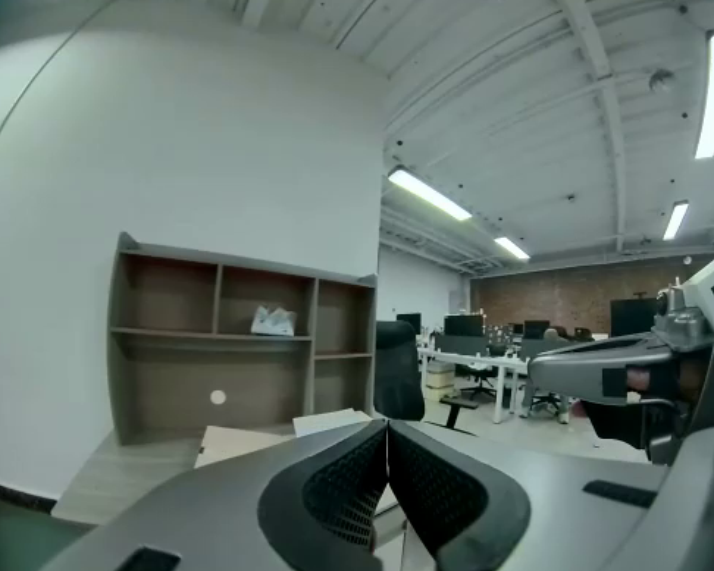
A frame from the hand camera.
Checking: how far is pixel <459, 235> from my camera right now? Report lengths in meters.
3.82
Checking: how far is pixel <466, 423> from my camera right now? Report lengths in meters.
2.06
Checking: how far is pixel <390, 159> from my camera right now? Report lengths in meters.
2.26
Checking: how far is pixel <447, 137> from my camera right now? Report lengths in meters.
1.85
